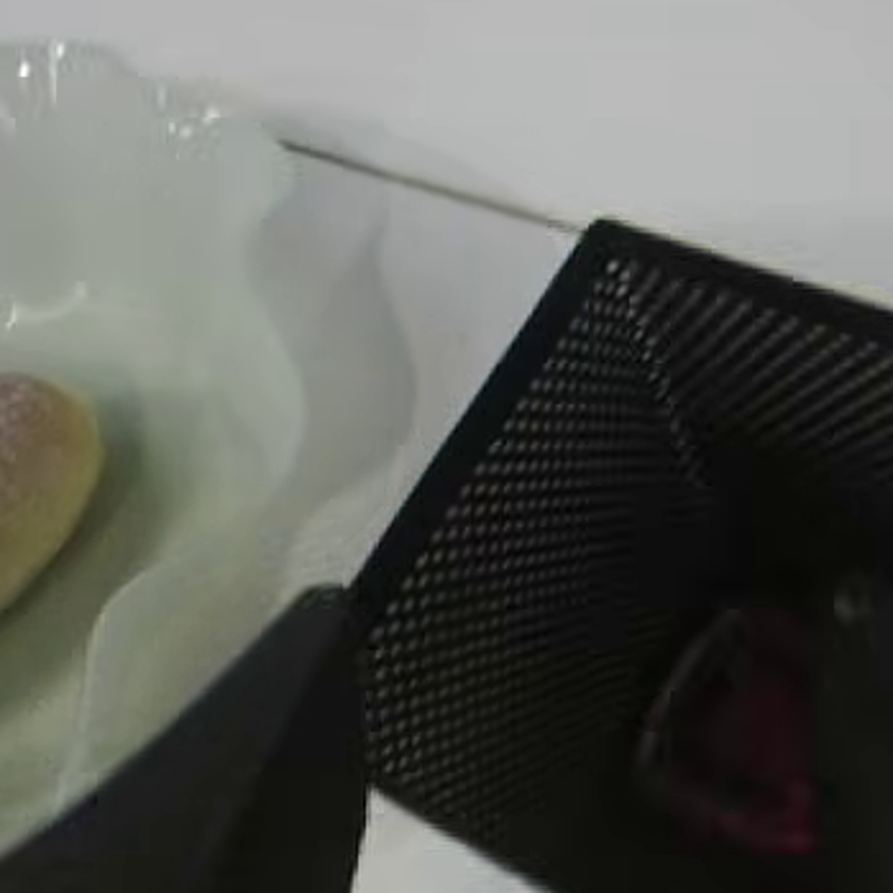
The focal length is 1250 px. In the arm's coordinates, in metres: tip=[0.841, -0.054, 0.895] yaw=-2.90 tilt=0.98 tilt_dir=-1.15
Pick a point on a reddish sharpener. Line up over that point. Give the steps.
Reddish sharpener: at (743, 735)
Where the gripper would land: (722, 808)
Error right in the picture ≈ 0.004 m
Error up in the picture ≈ 0.011 m
Picture right, in the arm's axes = (cos(yaw), sin(yaw)) = (cos(-2.90), sin(-2.90)) = (-0.971, -0.239)
Picture up, in the arm's axes = (-sin(yaw), cos(yaw)) = (0.239, -0.971)
Move = error right · picture right + error up · picture up = 0.004 · (-0.971, -0.239) + 0.011 · (0.239, -0.971) = (-0.001, -0.012) m
New position = tip + move = (0.841, -0.054) + (-0.001, -0.012) = (0.840, -0.066) m
Distance to move = √((-0.001)² + (-0.012)²) = 0.012 m
Lined up to begin with (within 0.02 m)? 0.012 < 0.02, so yes
